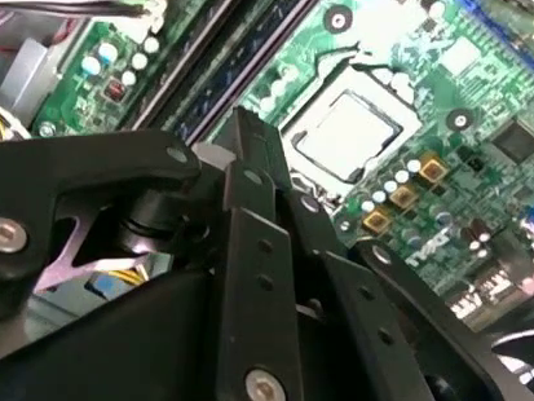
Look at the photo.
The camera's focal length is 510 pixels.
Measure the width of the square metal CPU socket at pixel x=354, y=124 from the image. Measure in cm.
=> 5.4 centimeters
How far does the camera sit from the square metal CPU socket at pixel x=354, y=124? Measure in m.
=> 0.228 meters
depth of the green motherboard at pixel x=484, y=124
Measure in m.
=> 0.232 meters
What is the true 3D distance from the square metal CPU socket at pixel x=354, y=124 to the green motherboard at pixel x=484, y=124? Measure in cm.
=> 6.1 centimeters
